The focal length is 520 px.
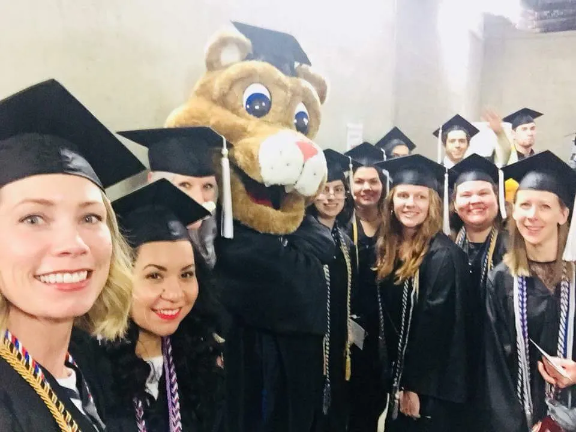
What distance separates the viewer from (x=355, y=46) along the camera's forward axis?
374cm

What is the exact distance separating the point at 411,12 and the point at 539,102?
3.16m

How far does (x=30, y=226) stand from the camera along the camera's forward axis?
961 mm

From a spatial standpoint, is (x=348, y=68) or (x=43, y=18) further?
(x=348, y=68)

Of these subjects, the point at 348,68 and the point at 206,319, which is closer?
the point at 206,319

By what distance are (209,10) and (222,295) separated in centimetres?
118

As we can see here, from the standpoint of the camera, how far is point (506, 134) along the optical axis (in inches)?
170

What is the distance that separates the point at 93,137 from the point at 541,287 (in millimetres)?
1800

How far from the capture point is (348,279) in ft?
8.13

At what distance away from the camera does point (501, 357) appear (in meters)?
2.20

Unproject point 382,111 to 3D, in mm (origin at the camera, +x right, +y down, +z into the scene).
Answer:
(790, -870, 4324)

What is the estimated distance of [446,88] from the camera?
5.62 meters

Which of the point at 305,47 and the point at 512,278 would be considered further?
the point at 305,47

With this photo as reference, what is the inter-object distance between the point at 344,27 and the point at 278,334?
2357mm

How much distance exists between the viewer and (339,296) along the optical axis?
2445 millimetres

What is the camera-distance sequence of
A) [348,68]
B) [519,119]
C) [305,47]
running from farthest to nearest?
[519,119] > [348,68] > [305,47]

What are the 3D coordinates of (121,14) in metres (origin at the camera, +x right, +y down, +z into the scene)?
(-0.56, -0.68, 1.74)

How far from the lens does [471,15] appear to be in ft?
21.0

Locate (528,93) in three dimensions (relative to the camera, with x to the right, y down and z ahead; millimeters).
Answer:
(3211, -1636, 6898)

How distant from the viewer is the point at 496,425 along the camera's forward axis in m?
2.23

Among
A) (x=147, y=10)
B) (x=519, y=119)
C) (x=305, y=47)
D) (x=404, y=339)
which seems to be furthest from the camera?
(x=519, y=119)

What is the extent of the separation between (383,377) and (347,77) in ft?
6.88

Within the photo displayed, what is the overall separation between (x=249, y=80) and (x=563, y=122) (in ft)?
19.7
